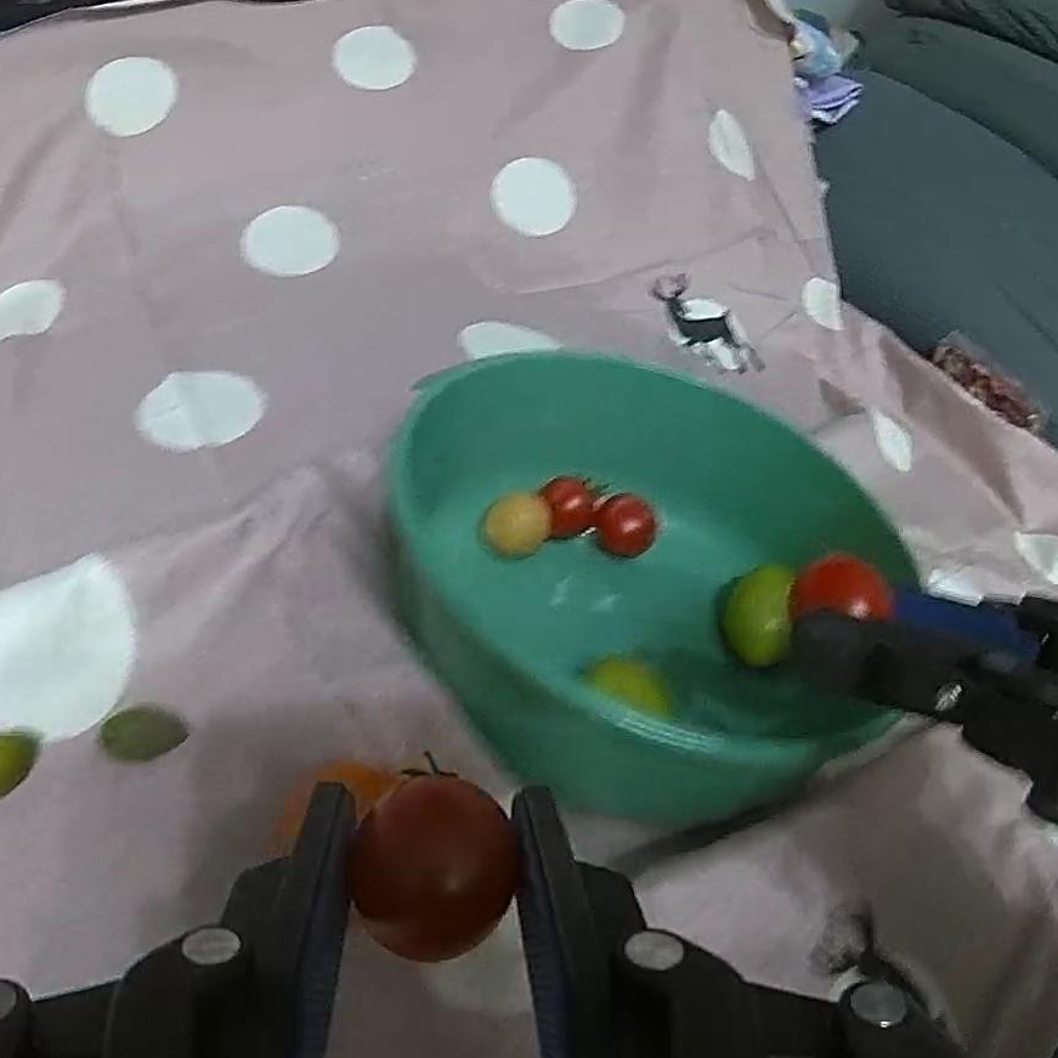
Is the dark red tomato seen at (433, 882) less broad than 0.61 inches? no
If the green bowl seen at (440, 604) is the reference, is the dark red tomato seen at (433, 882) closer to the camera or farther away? closer
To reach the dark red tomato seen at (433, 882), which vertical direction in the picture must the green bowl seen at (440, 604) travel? down
